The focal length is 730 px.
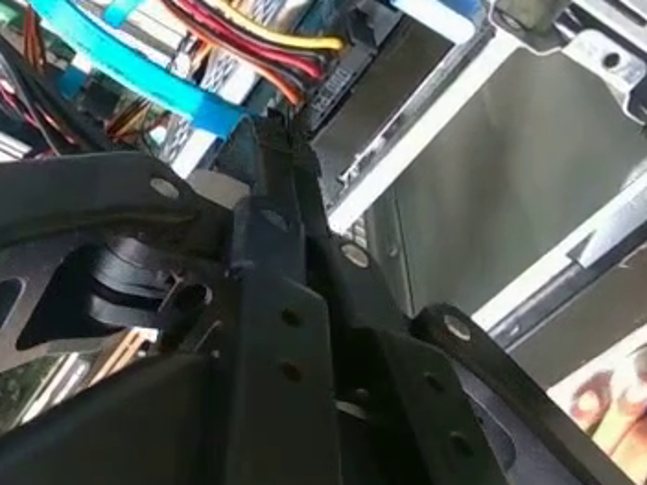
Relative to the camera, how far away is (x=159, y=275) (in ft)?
0.349

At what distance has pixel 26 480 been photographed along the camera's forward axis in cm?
6.0

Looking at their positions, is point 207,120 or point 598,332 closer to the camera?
point 207,120

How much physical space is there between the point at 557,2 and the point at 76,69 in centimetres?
17.2

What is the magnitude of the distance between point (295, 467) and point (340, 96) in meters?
0.097

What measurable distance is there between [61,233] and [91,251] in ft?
0.037

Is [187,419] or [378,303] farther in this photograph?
[378,303]

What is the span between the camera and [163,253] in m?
0.105

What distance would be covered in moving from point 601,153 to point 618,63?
5.7 centimetres

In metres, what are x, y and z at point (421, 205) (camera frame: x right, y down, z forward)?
(0.036, -0.014, 0.287)

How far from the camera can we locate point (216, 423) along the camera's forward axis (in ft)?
0.244

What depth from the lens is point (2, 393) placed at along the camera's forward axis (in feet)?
1.394

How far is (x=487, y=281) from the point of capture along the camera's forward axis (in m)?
0.231

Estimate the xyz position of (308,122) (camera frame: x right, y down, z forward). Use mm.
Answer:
(-3, -25, 156)

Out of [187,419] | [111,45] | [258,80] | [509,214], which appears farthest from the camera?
[509,214]

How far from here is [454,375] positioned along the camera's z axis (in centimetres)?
10.1

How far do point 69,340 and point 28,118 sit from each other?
17.9cm

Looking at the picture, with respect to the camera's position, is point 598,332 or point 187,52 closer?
point 598,332

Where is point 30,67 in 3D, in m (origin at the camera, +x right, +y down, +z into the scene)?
(-0.105, -0.063, 0.249)

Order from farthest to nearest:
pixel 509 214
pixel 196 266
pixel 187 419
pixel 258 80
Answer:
pixel 509 214 → pixel 258 80 → pixel 196 266 → pixel 187 419

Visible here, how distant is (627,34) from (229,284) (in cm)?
8.9

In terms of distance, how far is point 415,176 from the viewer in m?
0.303

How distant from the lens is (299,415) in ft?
0.254
